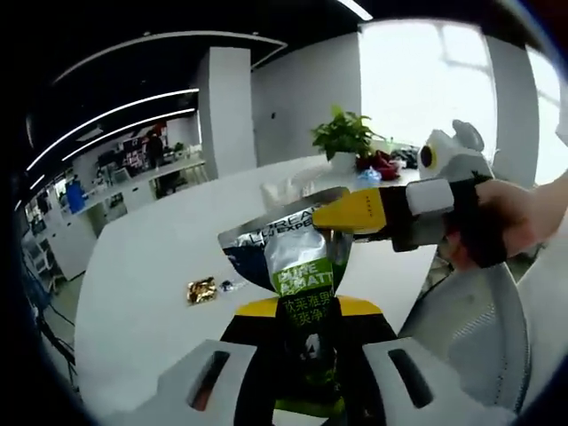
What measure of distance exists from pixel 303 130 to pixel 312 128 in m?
0.201

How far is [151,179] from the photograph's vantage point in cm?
171.2

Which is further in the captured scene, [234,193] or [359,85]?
[359,85]

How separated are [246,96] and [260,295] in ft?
9.819

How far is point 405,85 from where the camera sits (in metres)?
1.522

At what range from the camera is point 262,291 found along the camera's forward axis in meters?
0.325

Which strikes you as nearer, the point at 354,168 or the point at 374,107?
the point at 354,168

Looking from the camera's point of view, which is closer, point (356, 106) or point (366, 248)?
point (366, 248)

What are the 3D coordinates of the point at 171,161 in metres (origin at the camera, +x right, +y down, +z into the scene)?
(-2.481, -1.084, 2.806)

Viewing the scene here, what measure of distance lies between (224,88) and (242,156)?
1163 mm

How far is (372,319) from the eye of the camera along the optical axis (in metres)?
0.076

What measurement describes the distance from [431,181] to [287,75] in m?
3.347

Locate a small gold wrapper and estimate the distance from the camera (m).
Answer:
(201, 290), 0.318 m

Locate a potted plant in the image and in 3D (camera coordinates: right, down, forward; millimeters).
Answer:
(342, 135), at (214, -448, 931)

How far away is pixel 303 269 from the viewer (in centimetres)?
11.3

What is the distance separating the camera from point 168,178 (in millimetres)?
2565

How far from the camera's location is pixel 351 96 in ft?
6.590

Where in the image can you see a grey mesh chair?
(479, 328)

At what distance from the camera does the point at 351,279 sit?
0.344m

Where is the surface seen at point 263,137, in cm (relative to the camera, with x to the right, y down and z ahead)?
(-75.8, -156.0, 332.4)
